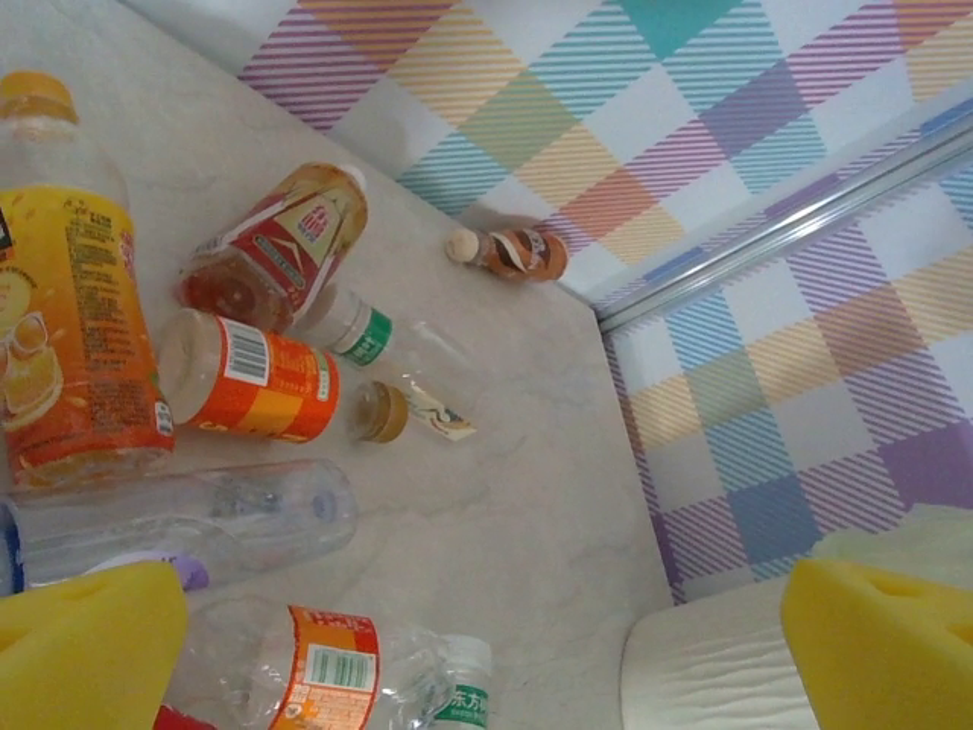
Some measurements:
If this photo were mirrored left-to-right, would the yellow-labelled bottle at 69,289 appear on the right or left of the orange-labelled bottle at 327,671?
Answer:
right
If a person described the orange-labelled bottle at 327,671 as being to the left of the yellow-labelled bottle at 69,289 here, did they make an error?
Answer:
yes
